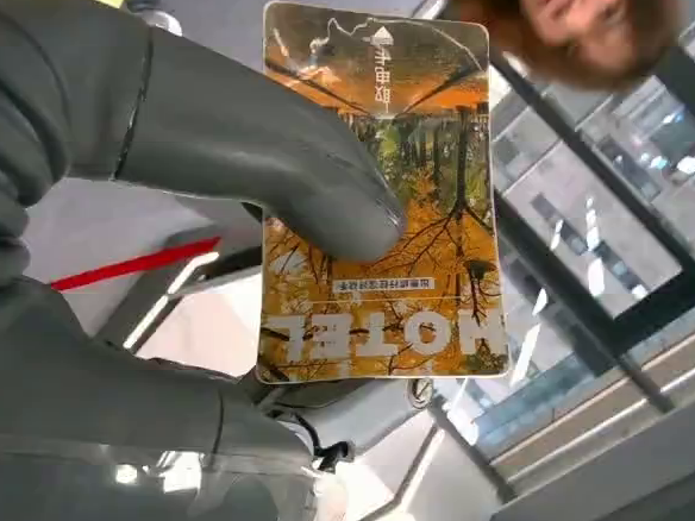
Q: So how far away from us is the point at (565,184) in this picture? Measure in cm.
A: about 313.3 cm
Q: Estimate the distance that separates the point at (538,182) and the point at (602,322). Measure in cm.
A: about 96.9 cm
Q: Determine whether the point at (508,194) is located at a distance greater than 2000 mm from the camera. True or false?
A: true
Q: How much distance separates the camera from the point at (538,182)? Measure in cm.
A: about 321.0 cm
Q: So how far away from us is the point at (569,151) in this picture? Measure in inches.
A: about 121.6 in
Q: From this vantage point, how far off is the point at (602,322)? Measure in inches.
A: about 123.0 in
